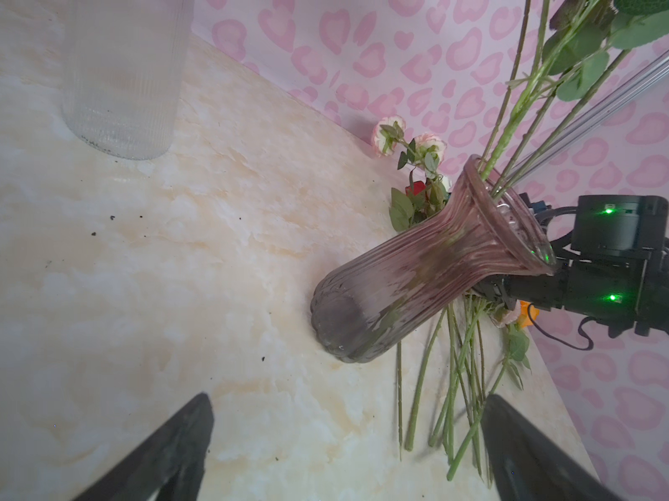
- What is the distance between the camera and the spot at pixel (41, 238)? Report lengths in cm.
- 21.2 centimetres
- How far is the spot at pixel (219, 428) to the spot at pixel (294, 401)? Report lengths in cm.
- 6.6 centimetres
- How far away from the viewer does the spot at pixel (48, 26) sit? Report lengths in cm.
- 30.6 centimetres
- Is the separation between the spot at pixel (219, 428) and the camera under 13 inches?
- Yes
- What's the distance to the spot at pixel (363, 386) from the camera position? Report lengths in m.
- 0.310 metres
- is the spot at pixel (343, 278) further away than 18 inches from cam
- No
